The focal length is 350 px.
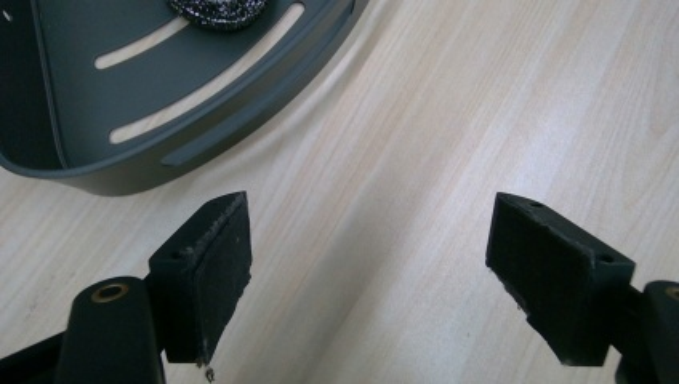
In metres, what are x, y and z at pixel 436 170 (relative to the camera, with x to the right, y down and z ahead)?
(0.048, -0.011, 0.172)

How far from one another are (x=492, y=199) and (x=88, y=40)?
0.218m

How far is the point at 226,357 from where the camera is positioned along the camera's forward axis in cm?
15.3

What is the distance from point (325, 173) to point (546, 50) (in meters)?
0.137

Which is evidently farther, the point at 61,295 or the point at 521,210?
the point at 61,295

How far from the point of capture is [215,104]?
131mm

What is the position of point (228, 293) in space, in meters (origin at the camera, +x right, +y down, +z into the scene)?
(-0.027, 0.024, 0.083)

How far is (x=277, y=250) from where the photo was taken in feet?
0.531

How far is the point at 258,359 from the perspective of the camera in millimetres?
154

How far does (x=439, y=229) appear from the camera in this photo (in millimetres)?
167

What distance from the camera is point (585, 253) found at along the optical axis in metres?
0.068

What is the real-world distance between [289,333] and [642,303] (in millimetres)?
129

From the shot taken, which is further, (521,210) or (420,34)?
(420,34)

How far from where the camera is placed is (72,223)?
0.525ft

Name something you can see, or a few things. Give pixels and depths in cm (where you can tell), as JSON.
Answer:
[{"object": "scourer", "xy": [218, 12]}, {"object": "tray", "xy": [50, 120], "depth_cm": 16.3}]

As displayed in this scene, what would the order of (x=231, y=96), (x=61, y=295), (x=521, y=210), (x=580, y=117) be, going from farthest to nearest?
(x=580, y=117), (x=61, y=295), (x=231, y=96), (x=521, y=210)

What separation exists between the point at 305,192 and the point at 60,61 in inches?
5.51

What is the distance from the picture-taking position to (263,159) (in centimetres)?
16.9
